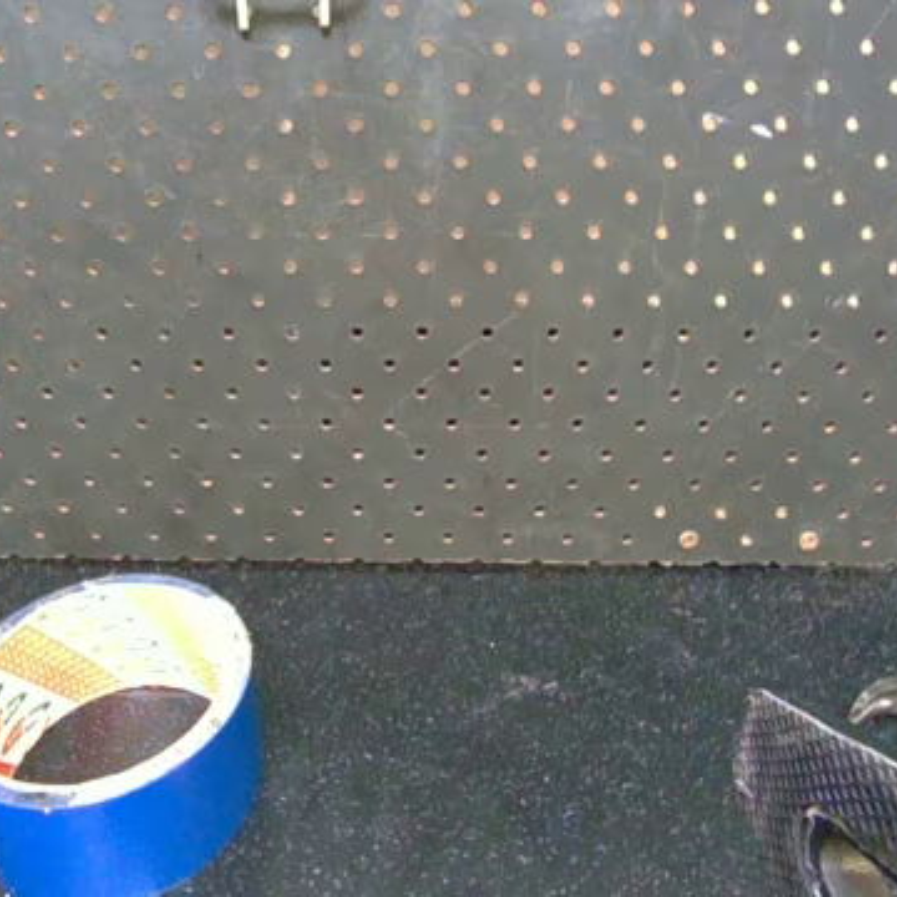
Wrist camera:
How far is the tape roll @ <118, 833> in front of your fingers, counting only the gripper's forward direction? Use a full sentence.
The fingertips would draw even with the tape roll @ <118, 833> after a forward move of 6.7 centimetres.
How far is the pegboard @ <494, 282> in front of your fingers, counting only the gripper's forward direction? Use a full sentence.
The fingertips would draw even with the pegboard @ <494, 282> after a forward move of 23.6 centimetres.
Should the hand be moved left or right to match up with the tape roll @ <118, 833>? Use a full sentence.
Aligning the TCP with the tape roll @ <118, 833> requires a shift to the left.
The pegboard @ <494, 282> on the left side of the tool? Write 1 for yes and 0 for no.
0
